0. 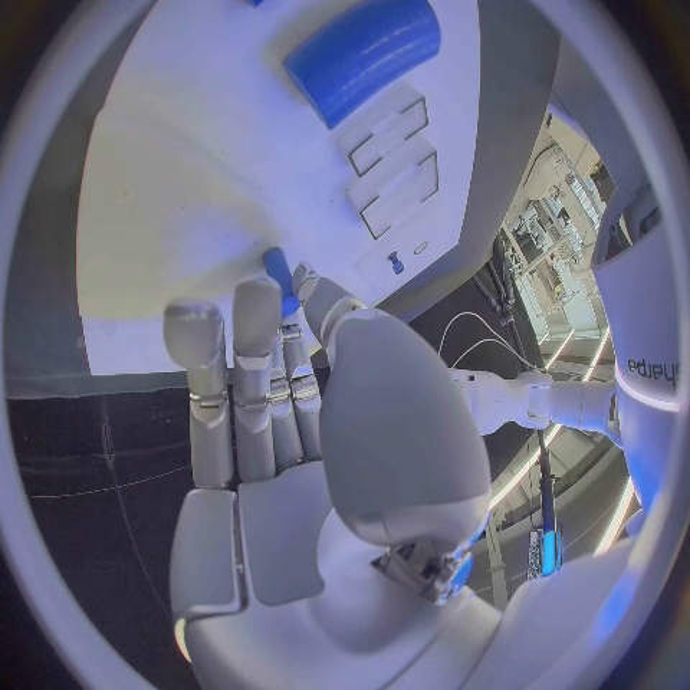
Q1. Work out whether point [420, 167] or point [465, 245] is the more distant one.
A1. point [465, 245]

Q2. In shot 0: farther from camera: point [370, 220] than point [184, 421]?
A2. no

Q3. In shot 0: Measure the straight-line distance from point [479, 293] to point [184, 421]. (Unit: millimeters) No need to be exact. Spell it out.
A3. one thousand one hundred seventy-one millimetres

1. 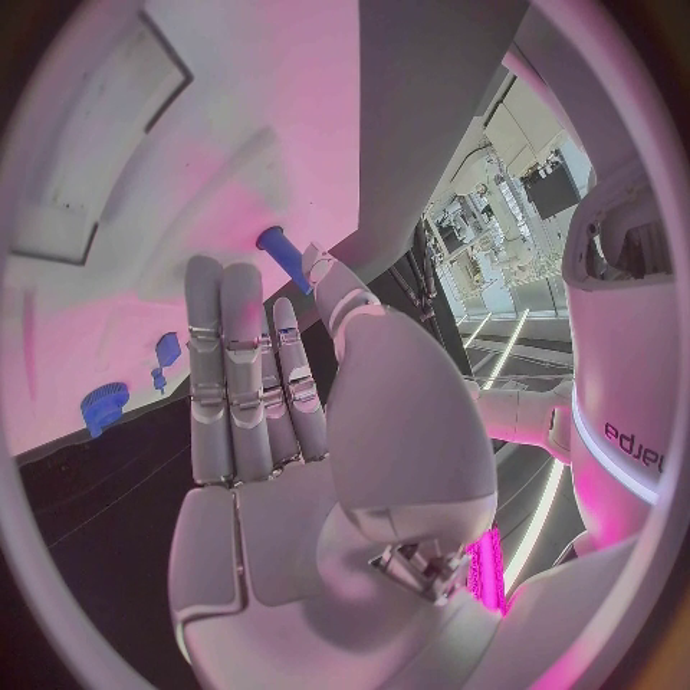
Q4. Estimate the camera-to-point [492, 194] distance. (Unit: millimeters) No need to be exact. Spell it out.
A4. one thousand seven hundred forty-six millimetres

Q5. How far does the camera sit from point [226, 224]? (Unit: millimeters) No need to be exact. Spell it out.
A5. ninety-four millimetres

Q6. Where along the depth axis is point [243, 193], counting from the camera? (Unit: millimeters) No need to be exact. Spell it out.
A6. eighty-six millimetres

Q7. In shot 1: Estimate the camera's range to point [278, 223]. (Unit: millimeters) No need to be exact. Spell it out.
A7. one hundred twenty-seven millimetres

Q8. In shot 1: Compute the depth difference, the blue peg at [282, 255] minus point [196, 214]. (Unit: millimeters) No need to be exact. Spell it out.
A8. forty-seven millimetres

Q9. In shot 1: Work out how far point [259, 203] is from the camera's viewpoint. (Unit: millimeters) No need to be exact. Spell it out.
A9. one hundred millimetres

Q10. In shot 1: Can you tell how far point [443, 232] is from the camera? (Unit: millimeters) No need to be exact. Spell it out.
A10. two thousand eight hundred thirty-four millimetres

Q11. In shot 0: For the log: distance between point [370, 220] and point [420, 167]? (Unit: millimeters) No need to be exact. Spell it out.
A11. fifty millimetres

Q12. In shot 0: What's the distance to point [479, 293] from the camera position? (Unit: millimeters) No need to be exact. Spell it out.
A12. six hundred twenty-four millimetres

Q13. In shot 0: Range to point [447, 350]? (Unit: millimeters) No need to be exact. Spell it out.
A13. six hundred fifty-five millimetres

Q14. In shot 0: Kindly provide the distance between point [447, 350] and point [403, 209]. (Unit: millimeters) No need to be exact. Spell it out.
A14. six hundred thirty-six millimetres

